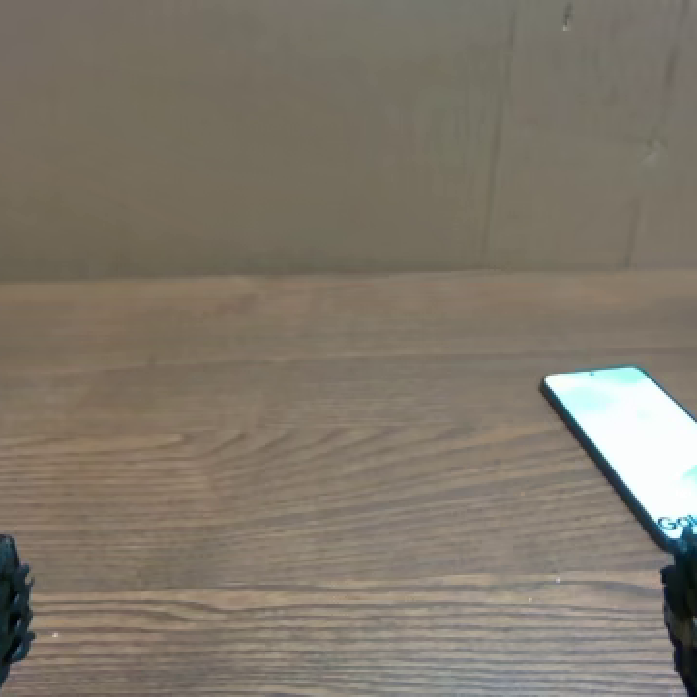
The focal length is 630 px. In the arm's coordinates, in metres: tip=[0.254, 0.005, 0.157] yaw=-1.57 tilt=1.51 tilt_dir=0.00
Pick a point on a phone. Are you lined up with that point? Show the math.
Phone: pixel (682, 481)
Spot straight below the gripper: below the image
Gap right in the image ≈ 0.195 m
Gap up in the image ≈ 0.199 m
Image right, in the arm's axes = (cos(yaw), sin(yaw)) = (cos(-1.57), sin(-1.57)) = (0.001, -1.000)
Image up, in the arm's axes = (-sin(yaw), cos(yaw)) = (1.000, 0.001)
Move = gap right · image right + gap up · image up = 0.195 · (0.001, -1.000) + 0.199 · (1.000, 0.001) = (0.199, -0.195) m
Target = tip + move = (0.254, 0.005) + (0.199, -0.195) = (0.453, -0.190) m
Distance to move = √(0.199² + (-0.195)²) = 0.279 m
Lined up (within 0.02 m)? 0.279 ≥ 0.02, so no
